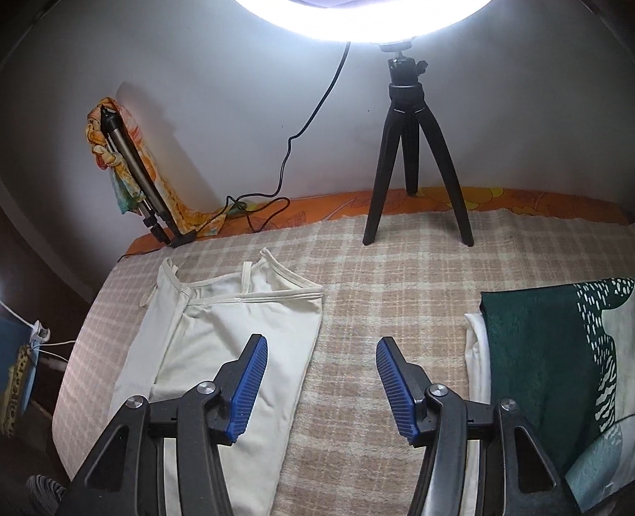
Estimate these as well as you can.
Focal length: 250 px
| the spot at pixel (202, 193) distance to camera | 44 centimetres |
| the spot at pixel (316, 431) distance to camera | 16 centimetres |
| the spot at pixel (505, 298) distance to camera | 15 centimetres |
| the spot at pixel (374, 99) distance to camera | 25 centimetres |
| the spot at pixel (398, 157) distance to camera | 30 centimetres |
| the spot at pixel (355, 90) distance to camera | 25 centimetres |
